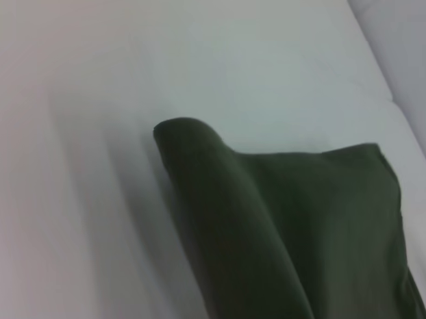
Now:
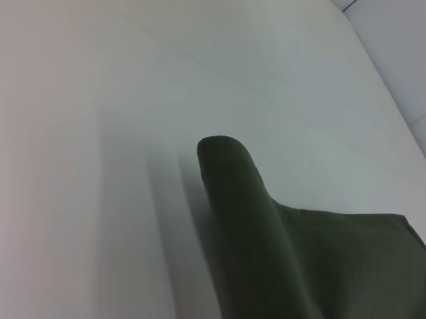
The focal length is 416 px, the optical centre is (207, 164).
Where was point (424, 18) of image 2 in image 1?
out of view
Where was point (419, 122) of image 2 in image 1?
[367, 12]
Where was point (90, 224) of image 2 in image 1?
out of view
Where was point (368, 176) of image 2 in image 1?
[297, 78]
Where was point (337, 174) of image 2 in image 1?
[254, 78]
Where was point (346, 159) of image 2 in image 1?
[270, 59]
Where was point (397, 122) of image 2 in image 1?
[342, 14]
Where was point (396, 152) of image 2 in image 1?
[337, 48]
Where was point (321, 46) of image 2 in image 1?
out of view
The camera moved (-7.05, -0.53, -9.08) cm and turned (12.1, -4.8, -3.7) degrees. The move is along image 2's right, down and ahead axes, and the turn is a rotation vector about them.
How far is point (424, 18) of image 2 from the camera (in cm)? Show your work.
Match in image 1: out of view, so can't triangulate
Estimated depth: about 97.1 cm
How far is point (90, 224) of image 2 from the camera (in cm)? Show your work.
Match in image 1: out of view, so can't triangulate
Estimated depth: about 21.0 cm
